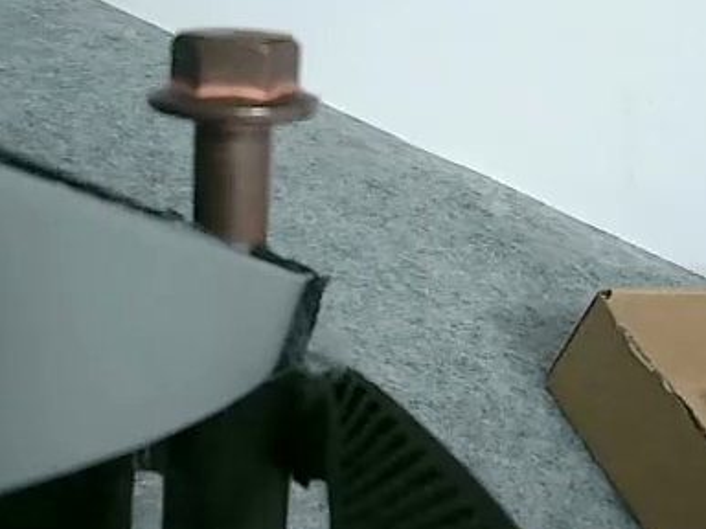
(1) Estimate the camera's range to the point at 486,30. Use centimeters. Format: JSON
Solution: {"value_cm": 43.0}
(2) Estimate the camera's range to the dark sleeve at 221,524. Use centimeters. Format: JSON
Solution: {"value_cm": 11.6}
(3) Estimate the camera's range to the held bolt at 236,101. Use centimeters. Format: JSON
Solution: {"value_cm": 9.3}
